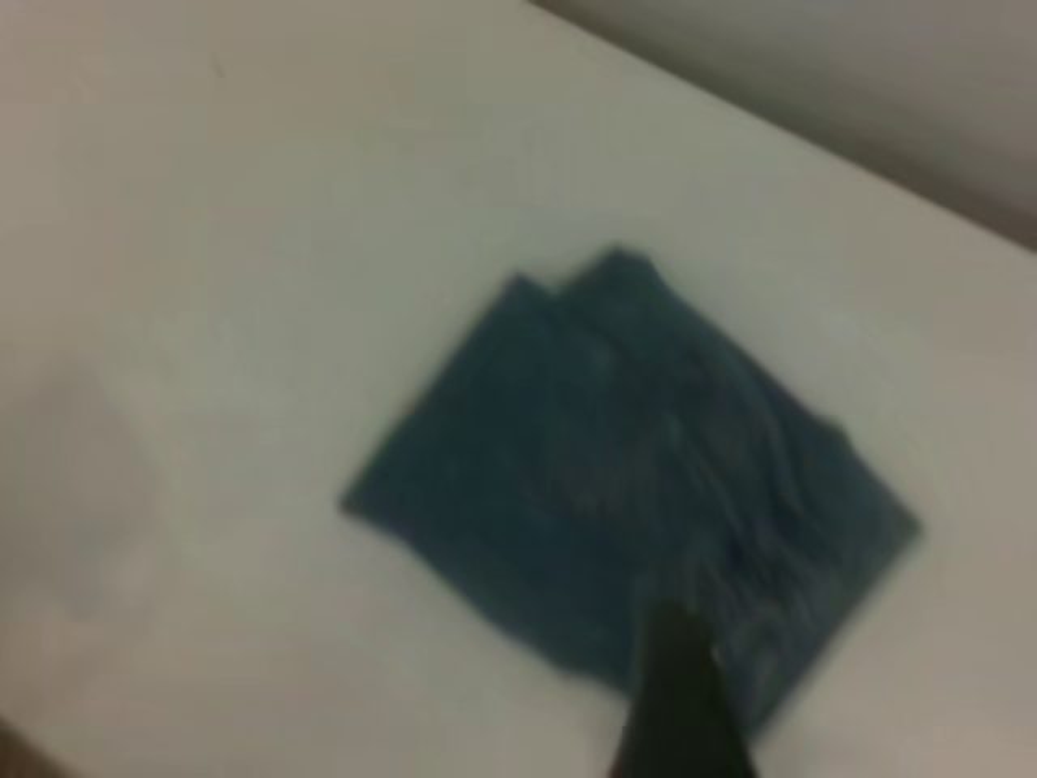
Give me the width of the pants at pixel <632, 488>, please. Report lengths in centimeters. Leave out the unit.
27.2

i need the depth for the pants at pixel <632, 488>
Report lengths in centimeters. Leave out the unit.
58.1

